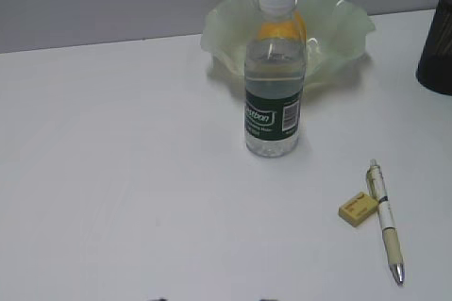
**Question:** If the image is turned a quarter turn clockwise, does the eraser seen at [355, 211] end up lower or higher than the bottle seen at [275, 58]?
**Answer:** lower

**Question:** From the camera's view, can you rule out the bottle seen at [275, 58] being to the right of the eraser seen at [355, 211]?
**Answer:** yes

